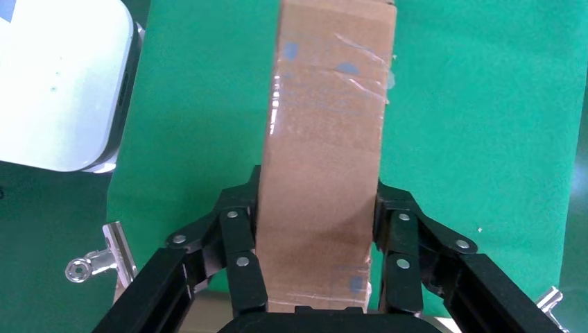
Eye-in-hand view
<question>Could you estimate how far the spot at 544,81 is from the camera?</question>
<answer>It's 35.6 cm away.</answer>
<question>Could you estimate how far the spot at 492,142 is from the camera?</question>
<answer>It's 35.1 cm away.</answer>
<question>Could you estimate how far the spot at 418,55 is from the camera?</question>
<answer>It's 35.2 cm away.</answer>
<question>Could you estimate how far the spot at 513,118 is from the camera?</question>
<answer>It's 35.3 cm away.</answer>
